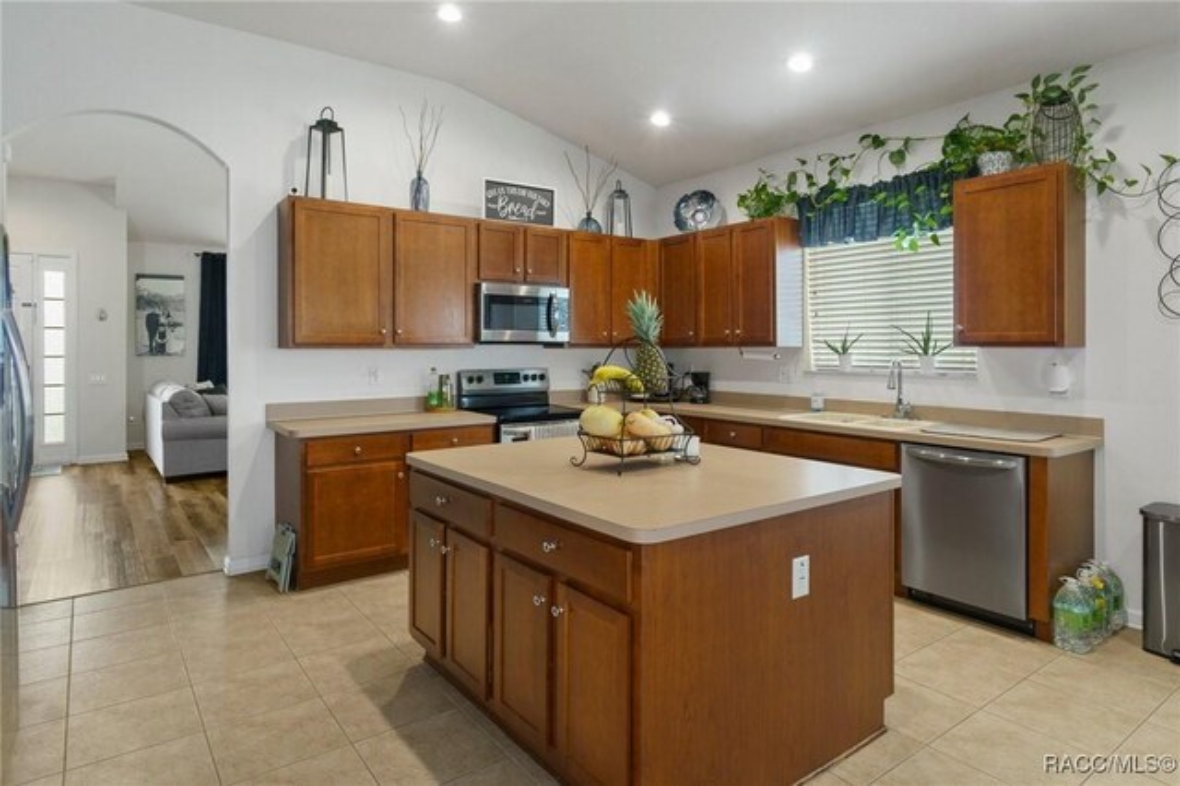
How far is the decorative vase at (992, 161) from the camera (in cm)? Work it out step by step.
Edge pixels: (977, 164), (1013, 159)
Real size ≈ 18.3 cm
Size in the image = √((1013 − 977)² + (164 − 159)²) = 36 px
Focal length ≈ 700 px
Distance from the camera = focal length × real size ÷ size in the image = 700 × 18.3 ÷ 36 = 355.8 cm
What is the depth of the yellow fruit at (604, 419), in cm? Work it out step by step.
Edge pixels: (579, 420), (623, 420)
Real size ≈ 14.9 cm
Size in the image = 623 − 579 = 44 px
Distance from the camera = focal length × real size ÷ size in the image = 700 × 14.9 ÷ 44 = 237.0 cm
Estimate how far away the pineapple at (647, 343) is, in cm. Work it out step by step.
Edge pixels: (641, 289), (655, 397)
Real size ≈ 36.4 cm
Size in the image = √((655 − 641)² + (397 − 289)²) = 109 px
Distance from the camera = focal length × real size ÷ size in the image = 700 × 36.4 ÷ 109 = 233.8 cm
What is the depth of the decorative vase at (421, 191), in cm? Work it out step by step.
Edge pixels: (420, 172), (420, 211)
Real size ≈ 25.1 cm
Size in the image = 211 − 172 = 39 px
Distance from the camera = focal length × real size ÷ size in the image = 700 × 25.1 ÷ 39 = 450.5 cm
